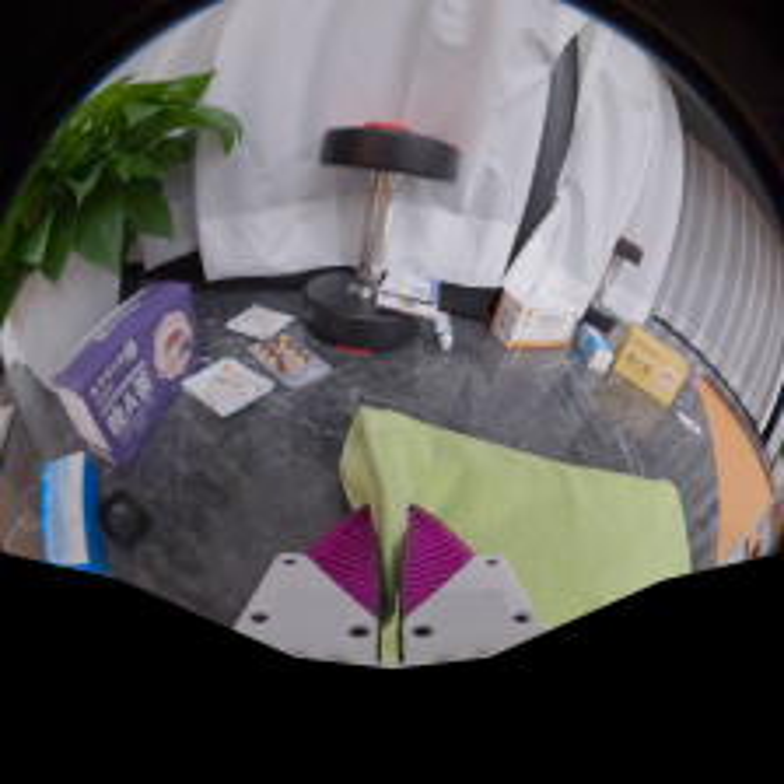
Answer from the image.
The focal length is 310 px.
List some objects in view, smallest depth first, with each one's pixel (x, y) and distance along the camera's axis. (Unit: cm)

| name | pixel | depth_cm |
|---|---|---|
| white packet | [225, 386] | 27.6 |
| blister pill pack | [292, 362] | 33.0 |
| blue and white box | [414, 295] | 34.1 |
| black dumbbell | [341, 309] | 34.3 |
| white packet | [257, 323] | 37.8 |
| white and orange box | [519, 323] | 43.0 |
| small white bottle | [442, 327] | 44.2 |
| blue and white box | [593, 348] | 47.5 |
| black dumbbell | [600, 316] | 63.1 |

